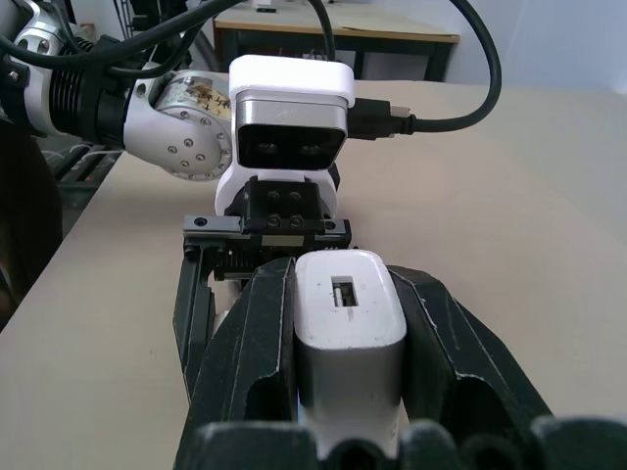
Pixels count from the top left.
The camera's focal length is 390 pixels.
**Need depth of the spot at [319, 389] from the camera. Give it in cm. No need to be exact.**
approx. 7 centimetres

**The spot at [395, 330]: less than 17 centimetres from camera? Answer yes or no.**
yes

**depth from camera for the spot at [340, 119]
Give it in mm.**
approx. 143 millimetres

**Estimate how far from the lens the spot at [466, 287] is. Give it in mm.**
approx. 222 millimetres

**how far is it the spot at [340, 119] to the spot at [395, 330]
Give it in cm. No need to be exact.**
approx. 9 centimetres

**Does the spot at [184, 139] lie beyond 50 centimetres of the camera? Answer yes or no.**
no

